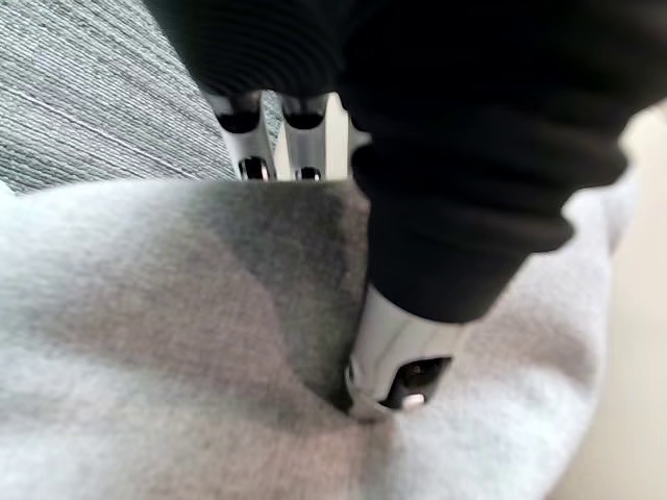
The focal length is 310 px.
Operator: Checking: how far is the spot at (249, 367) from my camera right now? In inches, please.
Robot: 3.8 in, roughly.
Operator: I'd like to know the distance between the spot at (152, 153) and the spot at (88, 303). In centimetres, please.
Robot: The distance is about 28.8 cm.
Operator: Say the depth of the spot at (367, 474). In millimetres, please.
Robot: That's 91 mm.
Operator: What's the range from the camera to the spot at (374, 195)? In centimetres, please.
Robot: Somewhere near 6.1 cm.
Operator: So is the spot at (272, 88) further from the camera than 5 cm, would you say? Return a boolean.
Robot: true
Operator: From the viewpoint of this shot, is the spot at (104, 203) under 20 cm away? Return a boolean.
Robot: true
